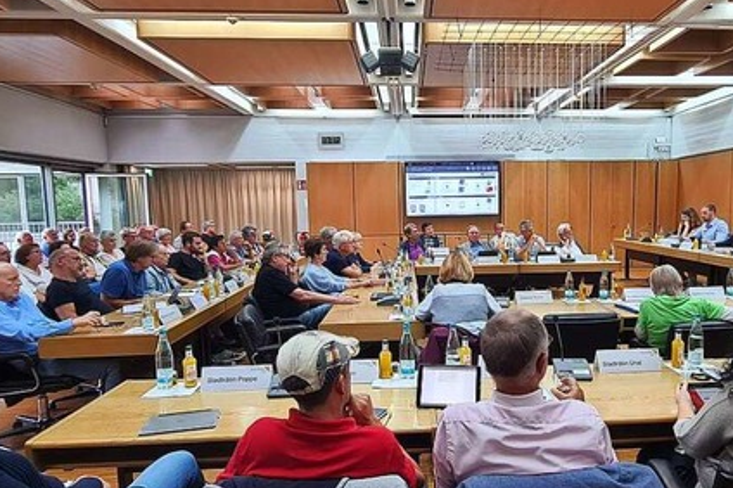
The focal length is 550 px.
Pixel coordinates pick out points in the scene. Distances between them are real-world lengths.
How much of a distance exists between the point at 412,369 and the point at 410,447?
53 centimetres

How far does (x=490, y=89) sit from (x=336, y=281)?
3.70 m

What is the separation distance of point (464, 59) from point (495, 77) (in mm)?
578

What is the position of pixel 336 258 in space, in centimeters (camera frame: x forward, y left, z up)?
(653, 34, -18)

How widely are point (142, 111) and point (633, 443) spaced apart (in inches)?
409

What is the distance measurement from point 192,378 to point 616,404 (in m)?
1.79

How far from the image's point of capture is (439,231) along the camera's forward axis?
10.7 m

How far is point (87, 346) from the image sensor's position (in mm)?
3563

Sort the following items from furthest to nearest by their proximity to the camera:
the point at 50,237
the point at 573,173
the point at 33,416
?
the point at 573,173, the point at 50,237, the point at 33,416

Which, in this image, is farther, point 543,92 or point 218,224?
point 218,224

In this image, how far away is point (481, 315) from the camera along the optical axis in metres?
3.55

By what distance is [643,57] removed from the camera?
6.62 metres

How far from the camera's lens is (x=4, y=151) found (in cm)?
792

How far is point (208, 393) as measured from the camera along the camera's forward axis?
242cm

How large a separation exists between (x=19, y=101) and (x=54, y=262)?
5.06 m

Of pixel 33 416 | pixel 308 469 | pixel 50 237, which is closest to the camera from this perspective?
pixel 308 469

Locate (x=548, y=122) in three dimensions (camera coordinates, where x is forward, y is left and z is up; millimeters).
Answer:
(9949, -3343, 2214)

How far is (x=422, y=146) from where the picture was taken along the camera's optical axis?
10698mm

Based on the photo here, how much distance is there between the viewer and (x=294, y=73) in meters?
6.68

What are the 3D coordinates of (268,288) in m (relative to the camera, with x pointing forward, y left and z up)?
(4.77, 0.81, -0.38)

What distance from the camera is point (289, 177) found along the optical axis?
1159 centimetres

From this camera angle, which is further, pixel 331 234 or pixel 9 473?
pixel 331 234

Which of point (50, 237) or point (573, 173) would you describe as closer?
point (50, 237)
